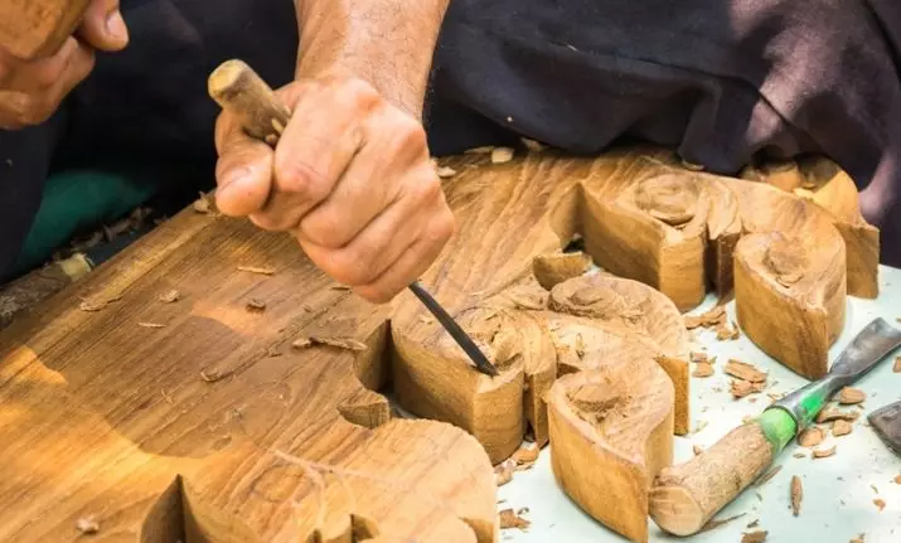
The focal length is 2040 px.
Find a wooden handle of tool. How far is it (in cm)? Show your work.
Position in the image: (708, 480)
Edge pixels: (655, 522), (765, 436)
Apparent size = √((765 - 655)² + (522 - 436)²) = 140 px
Physical size ≈ 7.0 cm
Depth = focal length × physical size / apparent size = 2040 × 7.0 / 140 = 102.0 cm
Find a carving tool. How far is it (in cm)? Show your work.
Position in the image: (269, 130)
Edge pixels: (218, 67), (495, 374)
Apparent size = √((495 - 218)² + (374 - 67)²) = 413 px
Physical size ≈ 18.5 cm
Depth = focal length × physical size / apparent size = 2040 × 18.5 / 413 = 91.4 cm
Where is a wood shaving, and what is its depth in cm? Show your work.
Position in the image: (329, 343)
Edge pixels: (294, 342), (364, 344)
Apparent size = √((364 - 294)² + (344 - 342)²) = 70 px
Physical size ≈ 3.7 cm
Depth = focal length × physical size / apparent size = 2040 × 3.7 / 70 = 107.8 cm
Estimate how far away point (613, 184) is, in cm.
123.0
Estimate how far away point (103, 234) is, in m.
1.28
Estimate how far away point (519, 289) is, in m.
1.14
